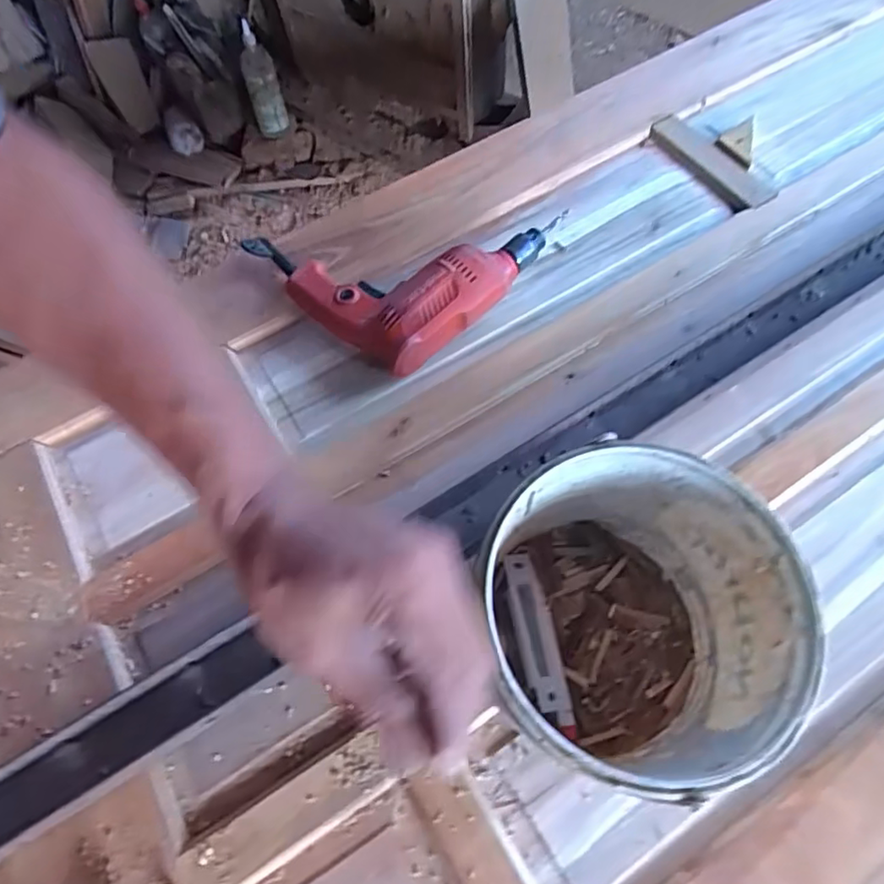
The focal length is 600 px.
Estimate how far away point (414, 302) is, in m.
0.613
